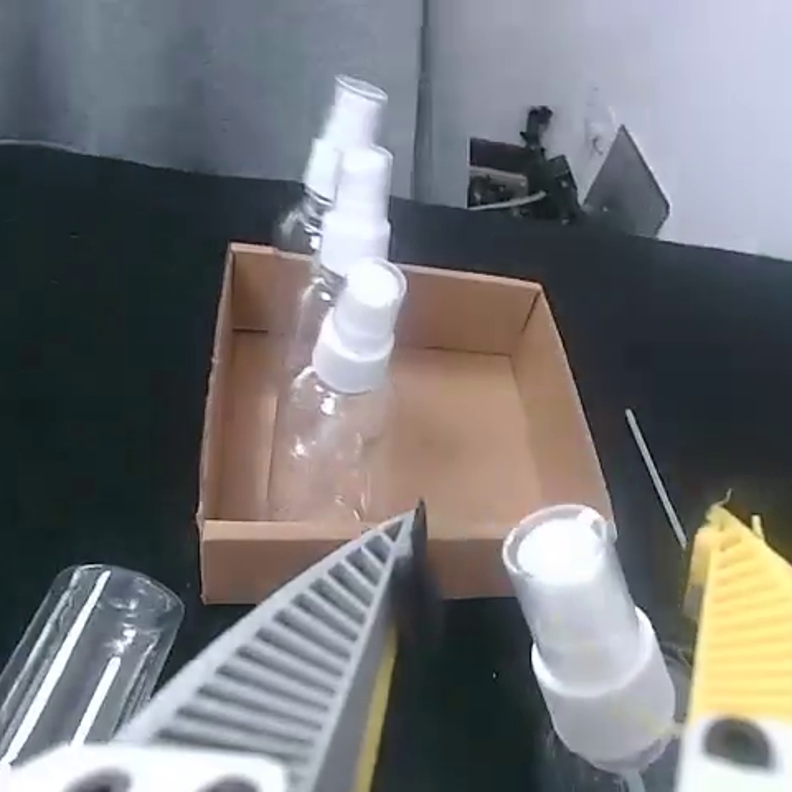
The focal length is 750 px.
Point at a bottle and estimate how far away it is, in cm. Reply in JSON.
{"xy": [334, 408], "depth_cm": 26.5}
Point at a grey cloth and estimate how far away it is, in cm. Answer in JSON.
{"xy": [213, 86], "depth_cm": 63.7}
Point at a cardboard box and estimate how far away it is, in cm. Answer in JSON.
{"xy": [489, 441], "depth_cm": 38.3}
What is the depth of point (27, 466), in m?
0.31
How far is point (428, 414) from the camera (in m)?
0.38
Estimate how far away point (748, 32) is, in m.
1.10
